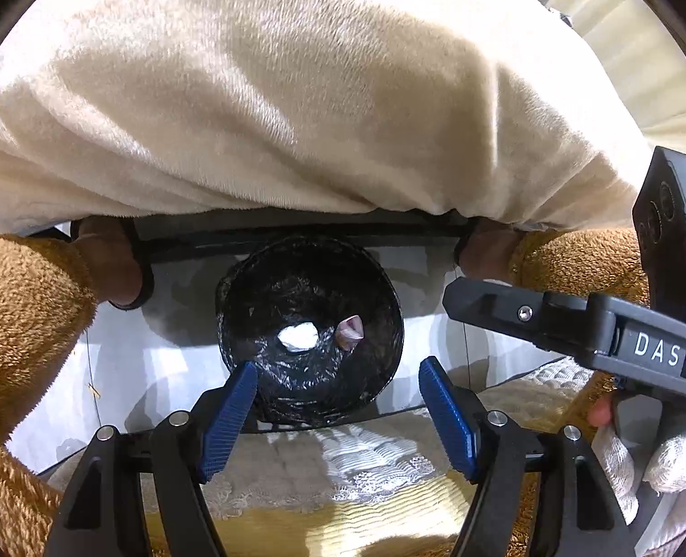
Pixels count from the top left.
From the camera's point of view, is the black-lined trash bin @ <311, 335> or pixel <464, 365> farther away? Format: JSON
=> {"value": "pixel <464, 365>"}
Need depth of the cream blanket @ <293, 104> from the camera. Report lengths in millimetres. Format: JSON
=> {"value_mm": 99}
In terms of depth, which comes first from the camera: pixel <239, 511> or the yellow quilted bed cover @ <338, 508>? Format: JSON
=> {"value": "pixel <239, 511>"}
